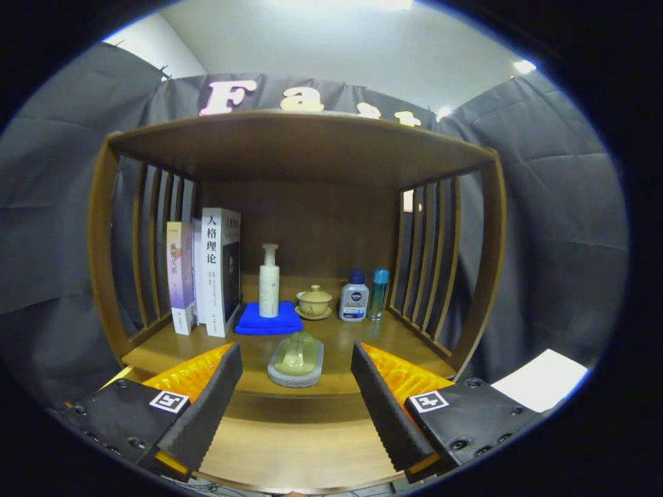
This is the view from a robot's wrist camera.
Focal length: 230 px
front-most of the blue cloth at x=268, y=323, the pale green soap-like block at x=296, y=353:
the pale green soap-like block
the saucer at x=321, y=317 depth from viewpoint:
48.1 centimeters
depth of the white pump bottle at x=270, y=283:
44.5 centimeters
